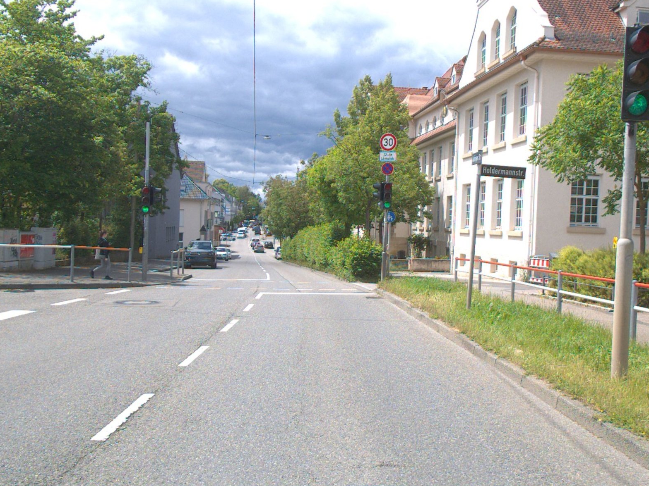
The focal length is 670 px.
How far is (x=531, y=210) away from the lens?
27895 millimetres

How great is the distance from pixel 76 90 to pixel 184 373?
59.0ft

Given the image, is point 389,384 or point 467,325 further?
point 467,325

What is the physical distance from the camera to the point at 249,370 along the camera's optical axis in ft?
25.8

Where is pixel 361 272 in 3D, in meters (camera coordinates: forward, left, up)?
(25.57, -1.43, -1.08)

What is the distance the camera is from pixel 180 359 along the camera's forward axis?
8538 mm

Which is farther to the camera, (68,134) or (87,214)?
(87,214)

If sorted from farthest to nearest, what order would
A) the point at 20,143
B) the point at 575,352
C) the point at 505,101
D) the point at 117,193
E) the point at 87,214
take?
the point at 117,193, the point at 87,214, the point at 505,101, the point at 20,143, the point at 575,352

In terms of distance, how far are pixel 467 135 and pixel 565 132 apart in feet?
69.9

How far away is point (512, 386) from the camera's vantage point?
7.10 m

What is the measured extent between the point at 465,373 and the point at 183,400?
3.33 metres

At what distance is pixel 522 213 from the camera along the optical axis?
97.4 feet

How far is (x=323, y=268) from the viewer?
121ft

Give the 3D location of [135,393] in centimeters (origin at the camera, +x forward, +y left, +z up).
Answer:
(662, 186, -142)

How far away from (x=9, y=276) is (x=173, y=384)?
54.0 ft

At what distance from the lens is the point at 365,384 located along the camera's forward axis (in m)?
7.14

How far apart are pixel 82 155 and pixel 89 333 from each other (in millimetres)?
16022

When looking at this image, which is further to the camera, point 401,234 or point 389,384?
point 401,234

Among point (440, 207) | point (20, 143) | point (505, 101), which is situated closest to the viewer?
point (20, 143)

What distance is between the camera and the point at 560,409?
6169 mm

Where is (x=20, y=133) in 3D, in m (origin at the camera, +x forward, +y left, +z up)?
(25.81, 11.63, 4.02)

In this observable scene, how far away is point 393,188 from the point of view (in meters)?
28.9

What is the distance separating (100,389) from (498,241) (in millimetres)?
27157
